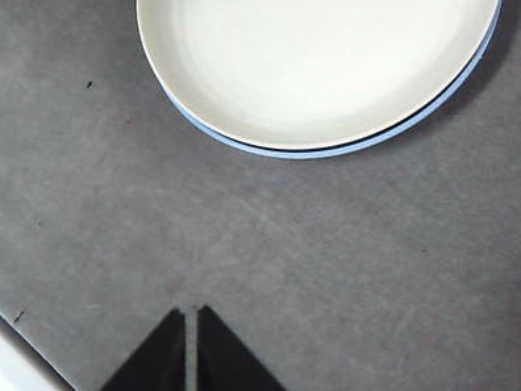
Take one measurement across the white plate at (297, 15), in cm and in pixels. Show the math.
Physical size ≈ 19.7 cm
Edge pixels: (137, 15), (497, 15)
Size in pixels = 497 - 137 = 360 px
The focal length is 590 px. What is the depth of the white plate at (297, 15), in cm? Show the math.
Depth = focal length × physical size / size in pixels = 590 × 19.7 / 360 = 32.3 cm
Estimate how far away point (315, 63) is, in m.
0.347
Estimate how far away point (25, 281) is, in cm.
37.5
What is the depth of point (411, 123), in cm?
30.0
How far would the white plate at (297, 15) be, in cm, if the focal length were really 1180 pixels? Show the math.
Depth = focal length × physical size / size in pixels = 1180 × 19.7 / 360 = 64.6 cm
